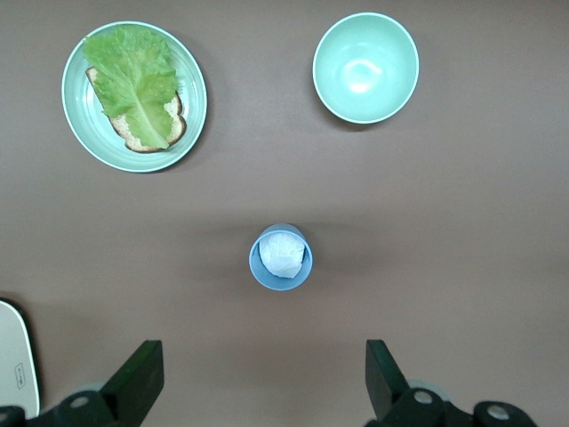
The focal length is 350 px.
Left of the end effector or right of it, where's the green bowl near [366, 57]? Relative to my fingers, the green bowl near [366, 57] is on my right.
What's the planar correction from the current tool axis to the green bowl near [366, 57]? Aligning the claw with the green bowl near [366, 57] in gripper coordinates takes 11.8 cm to the right and 25.3 cm up.
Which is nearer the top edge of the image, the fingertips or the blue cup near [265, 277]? The blue cup near [265, 277] is nearer the top of the image than the fingertips.
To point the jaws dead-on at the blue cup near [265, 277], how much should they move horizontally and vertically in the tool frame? The in-plane displacement from the gripper axis to the blue cup near [265, 277] amounts to 2.0 cm to the left and 4.7 cm down.
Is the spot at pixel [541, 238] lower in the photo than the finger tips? No.
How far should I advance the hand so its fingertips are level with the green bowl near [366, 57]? The along-axis distance from the fingertips to the green bowl near [366, 57] works out to 32.6 cm.
